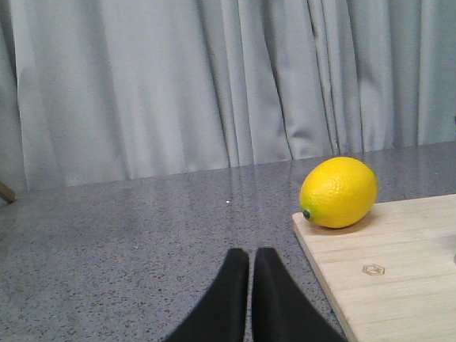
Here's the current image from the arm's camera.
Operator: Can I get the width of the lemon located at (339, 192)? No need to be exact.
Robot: Roughly 8cm.
